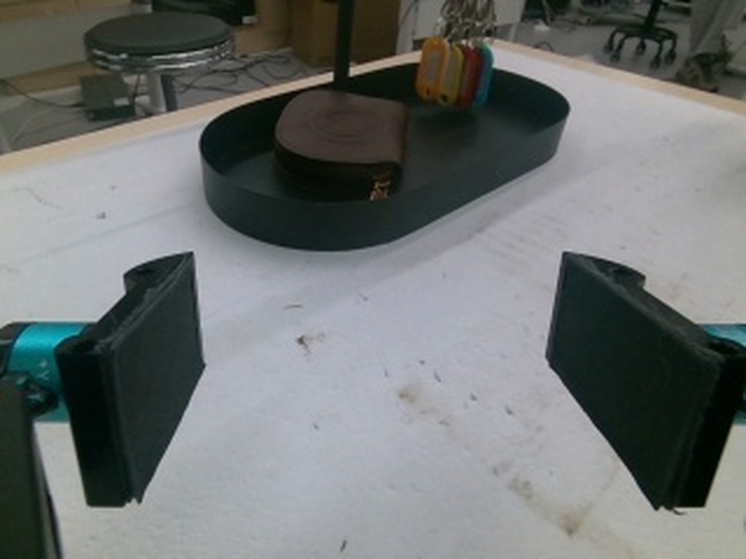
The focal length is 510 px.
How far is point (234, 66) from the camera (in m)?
2.447
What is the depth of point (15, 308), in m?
0.233
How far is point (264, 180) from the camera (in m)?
0.329
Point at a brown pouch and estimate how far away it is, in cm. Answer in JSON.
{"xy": [339, 129], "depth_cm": 33.0}
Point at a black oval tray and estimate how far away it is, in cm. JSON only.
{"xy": [474, 168], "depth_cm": 30.3}
